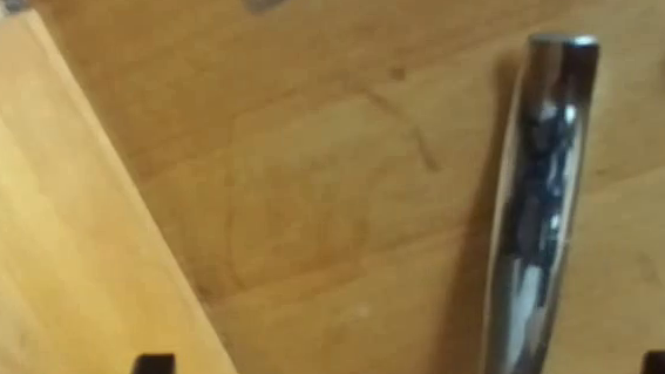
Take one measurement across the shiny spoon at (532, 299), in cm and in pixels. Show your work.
Actual span ≈ 1.5 cm
Endpoints: (488, 292), (558, 304)
Span in pixels = √((558 − 488)² + (304 − 292)²) = 71 px
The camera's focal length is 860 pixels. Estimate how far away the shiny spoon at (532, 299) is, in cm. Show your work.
Distance from the camera = focal length × actual span / span in pixels = 860 × 1.5 / 71 = 18.2 cm
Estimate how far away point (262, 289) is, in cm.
21.9
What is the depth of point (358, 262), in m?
0.21
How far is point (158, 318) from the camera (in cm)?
20.8
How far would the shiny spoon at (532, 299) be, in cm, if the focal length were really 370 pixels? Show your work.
Distance from the camera = focal length × actual span / span in pixels = 370 × 1.5 / 71 = 7.8 cm
